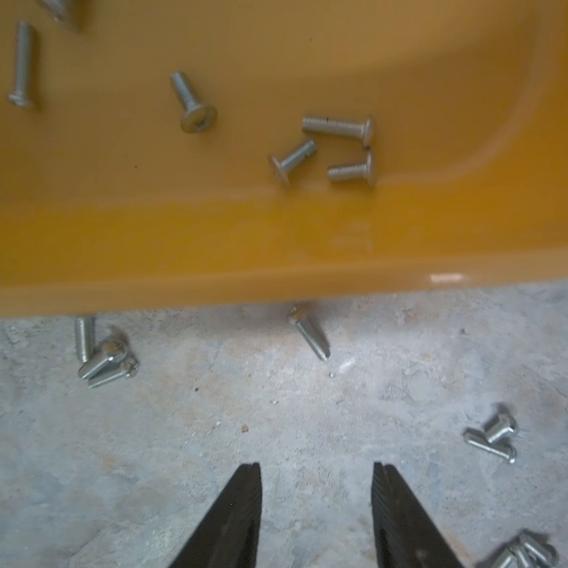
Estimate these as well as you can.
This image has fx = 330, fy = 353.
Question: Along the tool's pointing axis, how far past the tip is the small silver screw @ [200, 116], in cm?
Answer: That'd be 5.2 cm.

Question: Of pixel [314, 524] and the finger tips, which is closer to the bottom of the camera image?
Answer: Pixel [314, 524] is nearer the bottom of the camera image than the finger tips.

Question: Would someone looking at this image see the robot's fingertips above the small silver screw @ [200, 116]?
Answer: No.

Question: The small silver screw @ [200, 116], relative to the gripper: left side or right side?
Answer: It's left for the small silver screw @ [200, 116].

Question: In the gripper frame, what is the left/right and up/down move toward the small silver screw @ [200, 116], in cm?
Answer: Move the gripper 3.8 cm left and 8.6 cm up.

